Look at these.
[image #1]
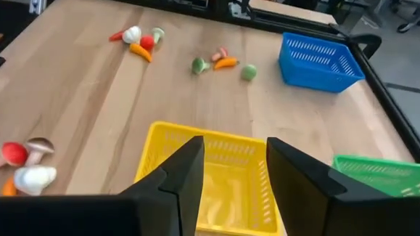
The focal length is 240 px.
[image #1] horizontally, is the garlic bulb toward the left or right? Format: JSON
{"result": "left"}
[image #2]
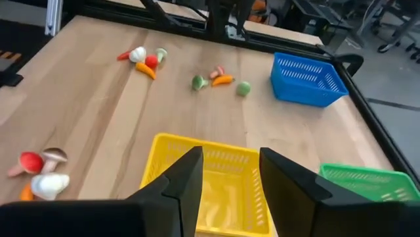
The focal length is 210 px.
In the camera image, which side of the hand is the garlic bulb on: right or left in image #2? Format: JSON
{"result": "left"}
